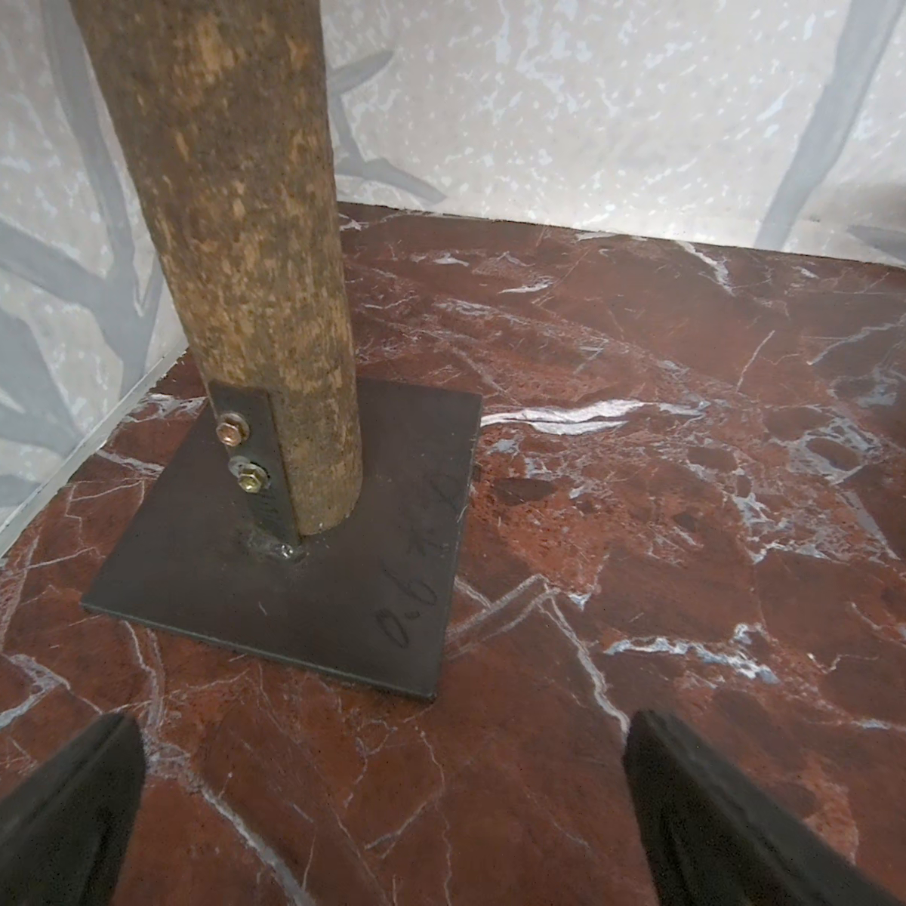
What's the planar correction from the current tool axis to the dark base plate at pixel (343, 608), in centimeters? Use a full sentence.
The in-plane displacement from the gripper axis to the dark base plate at pixel (343, 608) amounts to 1.5 centimeters left and 4.9 centimeters down.

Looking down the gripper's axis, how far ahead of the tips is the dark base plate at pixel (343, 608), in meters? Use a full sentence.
The remaining forward travel before the fingers are even with the dark base plate at pixel (343, 608) is 0.085 meters.

